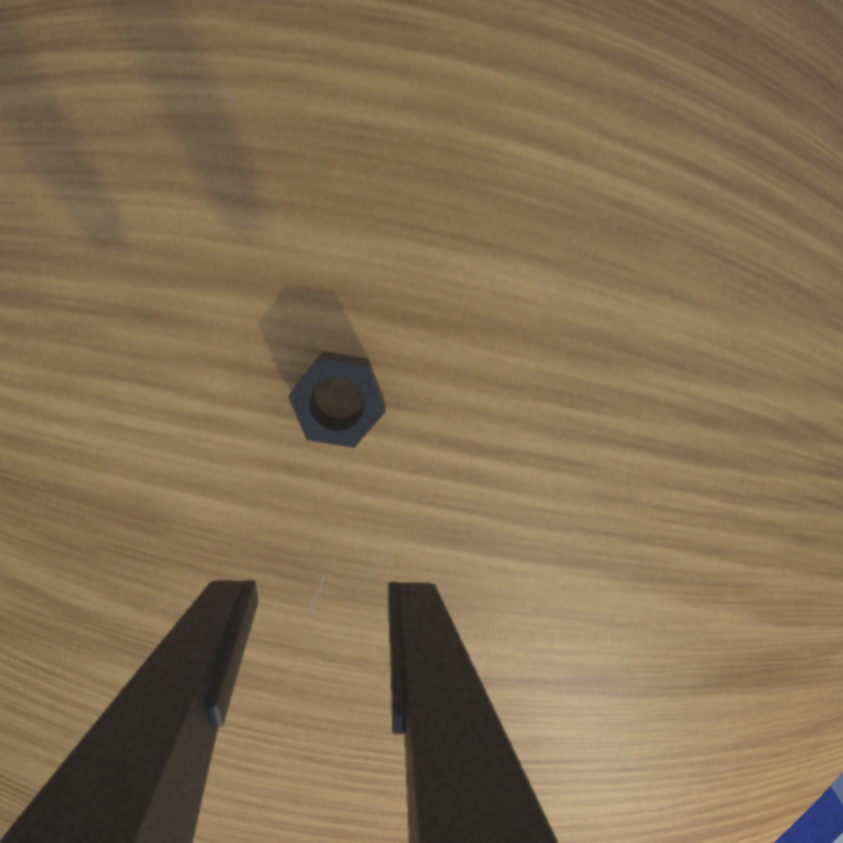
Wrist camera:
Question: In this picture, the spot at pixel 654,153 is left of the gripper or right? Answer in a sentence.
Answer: Horizontally, the spot at pixel 654,153 is offset from the gripper to the right.

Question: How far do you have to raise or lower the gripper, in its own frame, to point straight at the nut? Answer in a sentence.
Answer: In the eye-in-hand camera, the up/down gap between the gripper's aim and the nut is 0.020 m up.

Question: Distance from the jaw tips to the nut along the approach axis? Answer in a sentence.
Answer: The remaining forward travel before the fingers are even with the nut is 0.037 m.

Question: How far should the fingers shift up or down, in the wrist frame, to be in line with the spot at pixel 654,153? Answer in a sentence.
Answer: On the wrist cam picture, the spot at pixel 654,153 is away from where the fingers aim, vertically, by 0.090 m up.

